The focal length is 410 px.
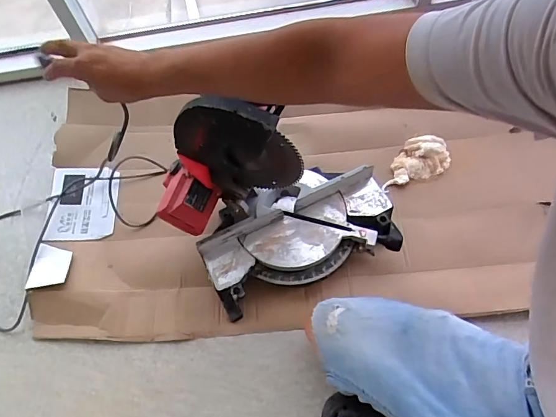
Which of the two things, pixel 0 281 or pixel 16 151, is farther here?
pixel 16 151

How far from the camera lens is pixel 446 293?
85.1 centimetres

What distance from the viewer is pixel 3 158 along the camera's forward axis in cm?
116.2

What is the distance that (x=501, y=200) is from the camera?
93.7 cm

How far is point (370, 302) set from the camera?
0.744 m

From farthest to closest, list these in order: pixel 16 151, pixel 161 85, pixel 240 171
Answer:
pixel 16 151
pixel 240 171
pixel 161 85

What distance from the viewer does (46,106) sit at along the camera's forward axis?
1.200m

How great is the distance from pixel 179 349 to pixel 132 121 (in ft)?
2.002

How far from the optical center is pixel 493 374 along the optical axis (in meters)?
0.548

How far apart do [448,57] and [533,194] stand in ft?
2.458

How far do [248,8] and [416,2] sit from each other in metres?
0.483

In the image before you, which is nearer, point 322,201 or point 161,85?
point 161,85

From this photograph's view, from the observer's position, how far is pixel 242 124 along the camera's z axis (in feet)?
2.163

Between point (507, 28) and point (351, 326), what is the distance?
1.762 feet

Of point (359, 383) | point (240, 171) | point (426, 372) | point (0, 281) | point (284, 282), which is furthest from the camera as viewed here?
point (0, 281)

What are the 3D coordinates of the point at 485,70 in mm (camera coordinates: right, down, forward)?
(163, -109, 320)

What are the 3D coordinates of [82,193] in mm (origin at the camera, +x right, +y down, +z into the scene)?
(-499, -38, 1033)

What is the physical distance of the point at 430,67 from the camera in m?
0.337

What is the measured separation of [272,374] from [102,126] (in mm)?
790

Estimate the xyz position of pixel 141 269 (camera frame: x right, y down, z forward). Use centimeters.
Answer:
(-32.9, 14.6, 97.4)

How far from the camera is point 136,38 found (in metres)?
1.210

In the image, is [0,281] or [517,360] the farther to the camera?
[0,281]

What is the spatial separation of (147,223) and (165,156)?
0.773 feet
